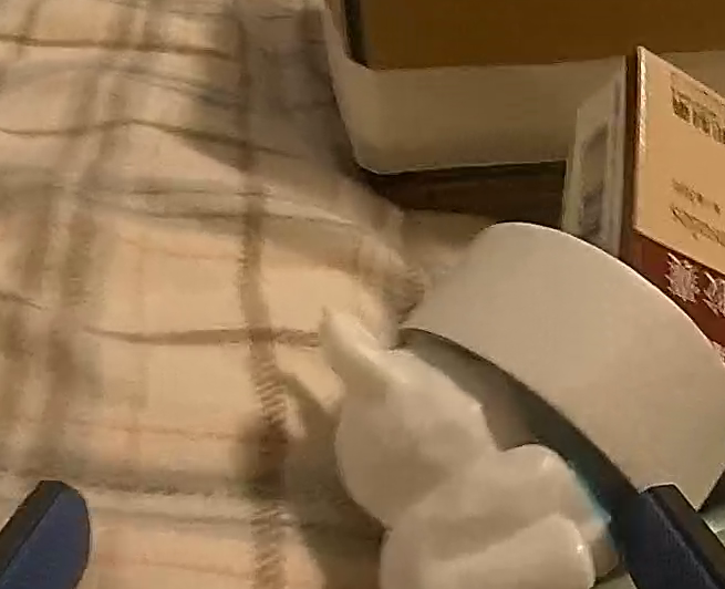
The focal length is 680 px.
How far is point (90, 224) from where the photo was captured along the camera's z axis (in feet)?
0.546

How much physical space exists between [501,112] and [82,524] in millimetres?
176

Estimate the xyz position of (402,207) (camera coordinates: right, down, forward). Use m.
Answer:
(0.014, -0.030, 0.233)

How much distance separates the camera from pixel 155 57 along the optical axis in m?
0.264

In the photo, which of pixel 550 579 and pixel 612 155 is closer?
pixel 550 579

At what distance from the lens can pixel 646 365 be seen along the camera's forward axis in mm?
111

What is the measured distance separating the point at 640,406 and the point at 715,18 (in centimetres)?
15.4

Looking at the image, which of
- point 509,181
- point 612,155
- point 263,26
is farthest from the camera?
point 263,26

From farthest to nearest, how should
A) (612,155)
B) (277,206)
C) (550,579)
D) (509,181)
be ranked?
1. (509,181)
2. (277,206)
3. (612,155)
4. (550,579)

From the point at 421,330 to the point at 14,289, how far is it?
9.5 cm

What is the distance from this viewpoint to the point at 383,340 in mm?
178

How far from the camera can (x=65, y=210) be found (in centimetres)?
16.7

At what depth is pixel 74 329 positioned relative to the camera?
14.3 centimetres

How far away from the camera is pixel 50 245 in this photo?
160mm

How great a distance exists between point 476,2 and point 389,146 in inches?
2.28

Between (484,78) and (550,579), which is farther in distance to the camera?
(484,78)

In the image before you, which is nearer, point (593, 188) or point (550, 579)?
point (550, 579)

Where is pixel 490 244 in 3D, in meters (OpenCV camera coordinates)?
(0.026, -0.010, 0.136)

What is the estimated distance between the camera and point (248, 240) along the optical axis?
181 millimetres

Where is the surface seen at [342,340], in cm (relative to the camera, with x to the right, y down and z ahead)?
(-0.4, 0.9, 12.8)

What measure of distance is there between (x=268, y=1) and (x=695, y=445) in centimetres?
34.6

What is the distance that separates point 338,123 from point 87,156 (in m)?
0.120

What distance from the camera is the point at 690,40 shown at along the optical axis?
0.197m
